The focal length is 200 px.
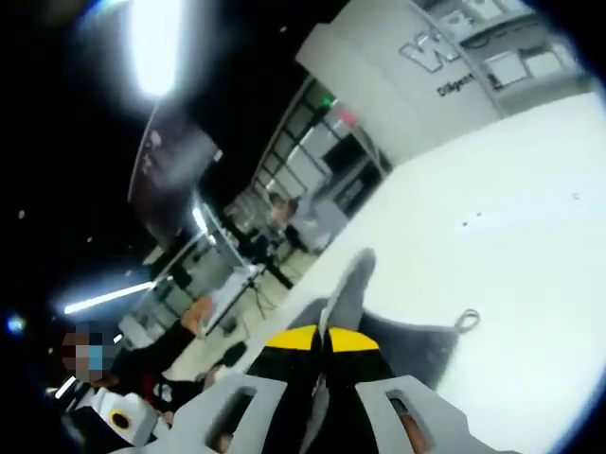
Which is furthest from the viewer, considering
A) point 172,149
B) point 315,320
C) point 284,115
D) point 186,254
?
point 186,254

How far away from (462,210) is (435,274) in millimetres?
160

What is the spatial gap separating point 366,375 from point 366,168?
259.5cm

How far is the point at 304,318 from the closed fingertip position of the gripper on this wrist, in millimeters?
323

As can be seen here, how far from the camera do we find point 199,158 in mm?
455

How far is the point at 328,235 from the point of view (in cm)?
247.7

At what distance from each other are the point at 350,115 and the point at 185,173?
2357 mm

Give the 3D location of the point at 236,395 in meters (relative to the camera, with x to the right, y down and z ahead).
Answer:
(-0.027, 0.053, 0.047)

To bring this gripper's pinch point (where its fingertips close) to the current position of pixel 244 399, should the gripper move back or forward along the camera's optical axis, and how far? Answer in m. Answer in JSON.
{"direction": "back", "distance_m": 0.079}

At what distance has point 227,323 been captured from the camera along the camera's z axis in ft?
10.605

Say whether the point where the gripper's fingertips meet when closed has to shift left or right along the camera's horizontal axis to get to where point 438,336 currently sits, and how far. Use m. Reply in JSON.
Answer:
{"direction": "right", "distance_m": 0.126}

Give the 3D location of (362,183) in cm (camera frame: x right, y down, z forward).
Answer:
(56.5, -63.7, 238.1)

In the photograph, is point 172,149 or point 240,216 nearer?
point 172,149

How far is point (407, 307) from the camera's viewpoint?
253 mm

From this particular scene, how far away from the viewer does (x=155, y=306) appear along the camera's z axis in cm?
352.0

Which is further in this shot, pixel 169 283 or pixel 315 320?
pixel 169 283

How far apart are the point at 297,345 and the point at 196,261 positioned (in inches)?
197.27

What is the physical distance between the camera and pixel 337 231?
2.381 m

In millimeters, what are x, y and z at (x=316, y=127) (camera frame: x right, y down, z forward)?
(8, -2061, 3430)

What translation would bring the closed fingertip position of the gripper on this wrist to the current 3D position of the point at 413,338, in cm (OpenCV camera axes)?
(10.6, 6.9, 7.3)

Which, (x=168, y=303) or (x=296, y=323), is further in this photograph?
(x=168, y=303)

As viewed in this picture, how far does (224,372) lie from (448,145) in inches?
44.46

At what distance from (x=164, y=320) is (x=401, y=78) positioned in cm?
640.5

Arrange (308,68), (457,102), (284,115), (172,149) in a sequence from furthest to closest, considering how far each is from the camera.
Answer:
(284,115)
(308,68)
(457,102)
(172,149)

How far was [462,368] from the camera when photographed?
124 millimetres

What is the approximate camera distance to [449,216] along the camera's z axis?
1.106 feet

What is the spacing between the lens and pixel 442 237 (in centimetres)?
30.7
